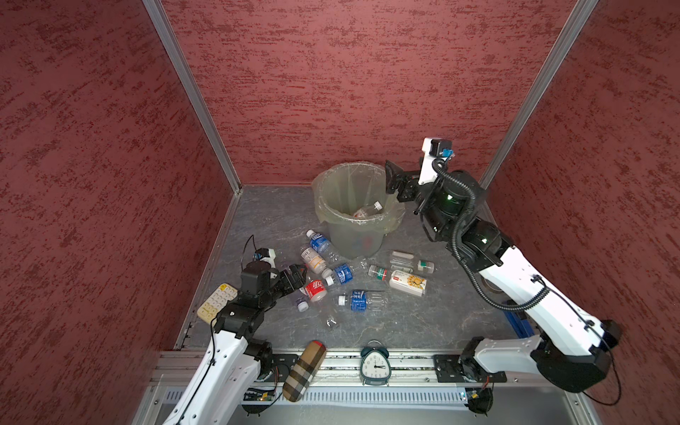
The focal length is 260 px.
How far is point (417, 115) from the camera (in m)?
0.973
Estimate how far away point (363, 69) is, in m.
0.845
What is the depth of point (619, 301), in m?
0.634
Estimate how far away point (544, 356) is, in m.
0.447
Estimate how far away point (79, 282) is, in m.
0.540
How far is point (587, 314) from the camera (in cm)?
40.5
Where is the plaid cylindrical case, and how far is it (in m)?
(300, 376), 0.713 m
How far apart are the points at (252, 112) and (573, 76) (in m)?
1.058
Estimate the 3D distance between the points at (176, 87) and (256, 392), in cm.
98.8
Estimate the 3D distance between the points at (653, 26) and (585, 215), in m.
0.451
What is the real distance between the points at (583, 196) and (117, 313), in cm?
128.3
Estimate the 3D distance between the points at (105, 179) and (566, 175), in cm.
125.8
